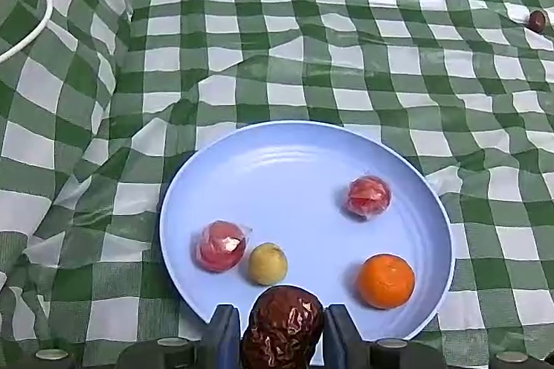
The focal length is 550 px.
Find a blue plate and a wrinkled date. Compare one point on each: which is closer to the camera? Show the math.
Blue plate: pixel (277, 178), depth ≈ 41.3 cm
Wrinkled date: pixel (282, 336), depth ≈ 13.4 cm
Compare the depths: 13.4 < 41.3
Answer: wrinkled date
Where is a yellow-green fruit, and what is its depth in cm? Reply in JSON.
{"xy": [265, 265], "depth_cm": 34.5}
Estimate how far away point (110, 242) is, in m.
0.363
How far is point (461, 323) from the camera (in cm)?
35.5
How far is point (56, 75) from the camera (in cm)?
35.4
